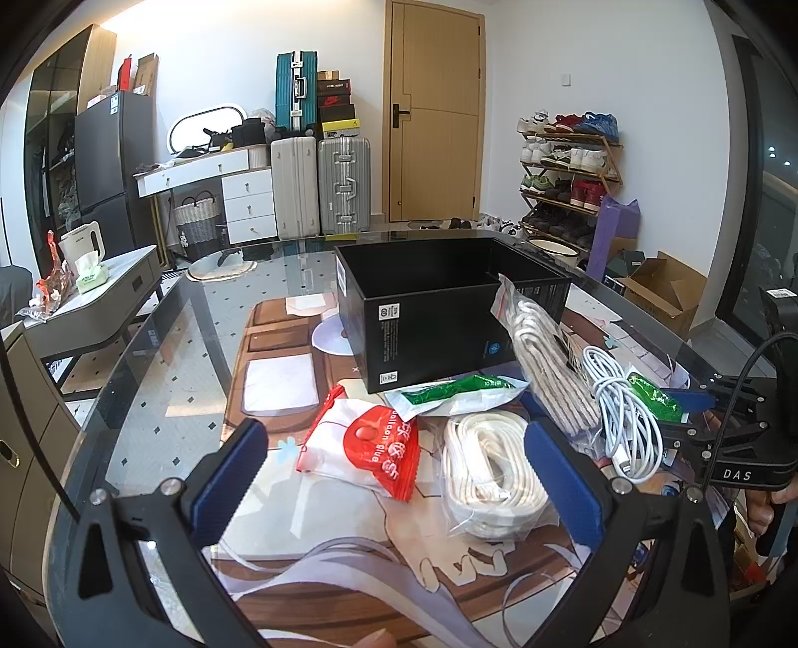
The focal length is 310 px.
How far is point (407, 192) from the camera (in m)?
2.452
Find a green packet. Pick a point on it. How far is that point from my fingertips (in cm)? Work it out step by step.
Where the fingertips would meet: pixel (396, 411), depth: about 13.1 cm
Green packet: pixel (472, 383), depth: about 17.3 cm
Ahead = object depth - fingertip depth = 17.3 - 13.1 = 4.2 cm
Right of the fingertips: about 4.4 cm
Down from the fingertips: about -0.4 cm
Distance = sqrt(ahead^2 + right^2 + down^2) = sqrt(4.2^2 + 4.4^2 + (-0.4)^2) = 6.1 cm
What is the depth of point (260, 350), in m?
0.254
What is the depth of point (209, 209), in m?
1.667
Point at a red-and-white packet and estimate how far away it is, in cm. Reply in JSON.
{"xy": [358, 441], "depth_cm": 15.2}
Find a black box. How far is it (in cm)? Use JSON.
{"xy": [414, 302], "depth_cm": 18.6}
